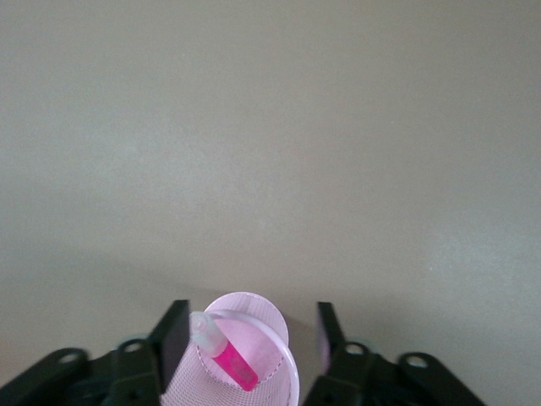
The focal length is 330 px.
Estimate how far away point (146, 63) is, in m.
0.315
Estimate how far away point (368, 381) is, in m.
0.102
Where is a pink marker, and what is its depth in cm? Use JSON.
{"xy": [205, 333], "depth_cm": 18.1}
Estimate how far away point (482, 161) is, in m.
0.295
